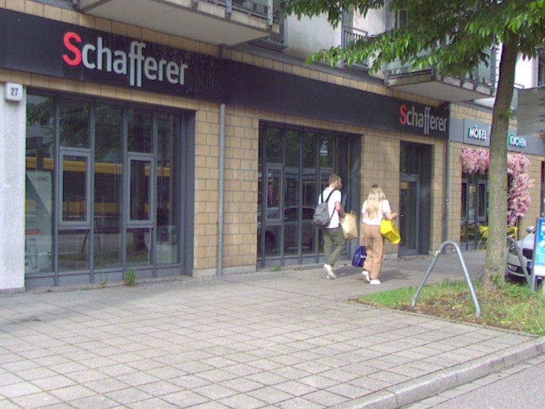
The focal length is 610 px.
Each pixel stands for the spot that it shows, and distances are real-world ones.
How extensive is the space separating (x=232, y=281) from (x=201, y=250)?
0.91 meters

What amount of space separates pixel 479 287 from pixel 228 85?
5.42 meters

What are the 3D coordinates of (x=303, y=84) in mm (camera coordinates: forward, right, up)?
(12945, 621, 2401)

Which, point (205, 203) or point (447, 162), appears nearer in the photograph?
point (205, 203)

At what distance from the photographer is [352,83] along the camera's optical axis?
14592mm

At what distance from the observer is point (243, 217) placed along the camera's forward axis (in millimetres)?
11916

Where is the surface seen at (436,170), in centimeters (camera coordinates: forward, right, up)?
(1753, 442, 88)

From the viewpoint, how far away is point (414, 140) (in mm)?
17377

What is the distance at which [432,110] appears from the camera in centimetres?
1693

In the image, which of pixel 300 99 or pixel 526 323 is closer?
pixel 526 323

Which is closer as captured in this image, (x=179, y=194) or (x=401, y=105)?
(x=179, y=194)

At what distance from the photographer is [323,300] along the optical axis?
9044 millimetres

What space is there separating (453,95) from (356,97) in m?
4.17

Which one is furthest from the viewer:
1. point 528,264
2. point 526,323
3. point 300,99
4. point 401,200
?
point 401,200

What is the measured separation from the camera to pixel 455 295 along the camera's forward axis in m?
9.69

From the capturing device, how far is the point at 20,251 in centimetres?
855

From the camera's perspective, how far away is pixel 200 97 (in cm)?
1092

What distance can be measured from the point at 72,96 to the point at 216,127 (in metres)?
2.88

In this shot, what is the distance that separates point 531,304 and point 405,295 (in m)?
1.63

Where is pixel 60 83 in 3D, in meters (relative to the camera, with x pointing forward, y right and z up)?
(8.92, -3.21, 1.77)

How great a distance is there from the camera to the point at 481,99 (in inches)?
778

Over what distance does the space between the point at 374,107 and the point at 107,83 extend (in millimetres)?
7447

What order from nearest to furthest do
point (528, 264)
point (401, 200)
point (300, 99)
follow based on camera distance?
point (528, 264)
point (300, 99)
point (401, 200)
